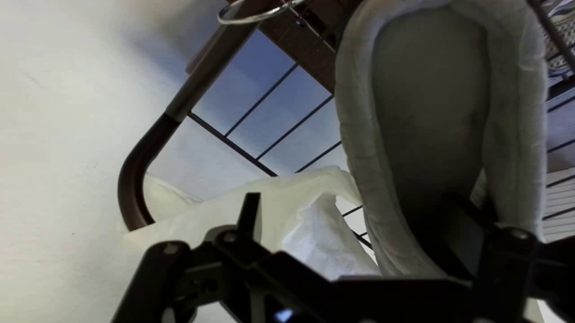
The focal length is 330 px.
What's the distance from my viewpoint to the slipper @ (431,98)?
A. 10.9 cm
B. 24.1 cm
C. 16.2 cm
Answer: C
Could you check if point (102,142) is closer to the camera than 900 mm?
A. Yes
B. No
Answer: A
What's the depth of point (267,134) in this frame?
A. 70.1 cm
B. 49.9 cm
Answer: A
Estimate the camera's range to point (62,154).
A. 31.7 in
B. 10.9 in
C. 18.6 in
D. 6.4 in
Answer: C
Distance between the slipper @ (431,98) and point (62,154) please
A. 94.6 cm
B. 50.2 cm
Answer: B
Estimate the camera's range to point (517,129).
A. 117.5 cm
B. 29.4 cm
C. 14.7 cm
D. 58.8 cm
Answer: C
